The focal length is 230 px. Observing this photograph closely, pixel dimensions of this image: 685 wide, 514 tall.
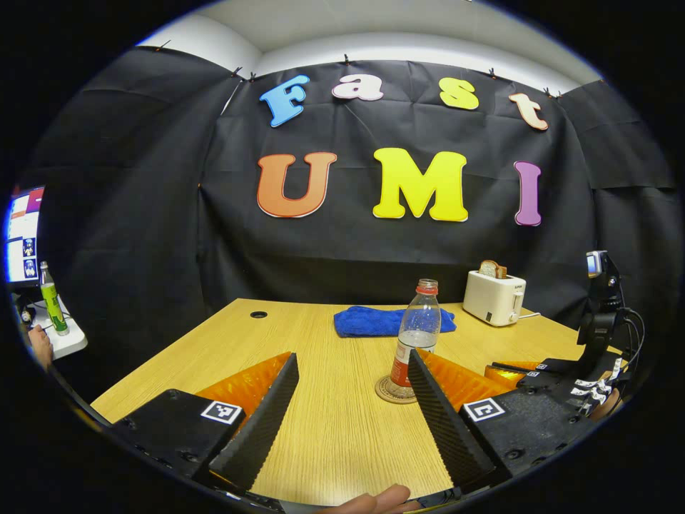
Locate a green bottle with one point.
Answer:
(52,308)

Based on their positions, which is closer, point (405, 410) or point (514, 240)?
point (405, 410)

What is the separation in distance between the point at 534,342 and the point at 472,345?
0.203 meters

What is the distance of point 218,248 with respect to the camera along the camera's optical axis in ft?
2.559

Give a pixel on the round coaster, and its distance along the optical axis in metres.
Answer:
(393,392), 0.296 metres

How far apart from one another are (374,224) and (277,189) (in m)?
0.373

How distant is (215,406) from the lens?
0.211ft

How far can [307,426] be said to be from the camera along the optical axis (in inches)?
8.96

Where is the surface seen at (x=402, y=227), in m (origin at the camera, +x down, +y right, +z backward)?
(-0.113, 0.201, -0.738)

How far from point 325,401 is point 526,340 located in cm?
54.2

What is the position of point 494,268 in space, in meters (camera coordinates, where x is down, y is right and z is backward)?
(0.039, 0.493, -0.626)

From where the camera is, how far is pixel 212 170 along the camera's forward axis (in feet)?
2.413

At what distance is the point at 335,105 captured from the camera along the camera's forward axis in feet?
2.438

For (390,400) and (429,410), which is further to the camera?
(390,400)

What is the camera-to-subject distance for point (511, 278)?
0.551m

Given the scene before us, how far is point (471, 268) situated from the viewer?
746mm

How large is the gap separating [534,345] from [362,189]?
0.764 m

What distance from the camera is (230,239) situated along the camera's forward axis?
77.0cm

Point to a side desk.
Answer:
[61, 343]

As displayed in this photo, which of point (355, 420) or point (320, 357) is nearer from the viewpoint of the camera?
point (355, 420)

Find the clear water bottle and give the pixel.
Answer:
(418,325)
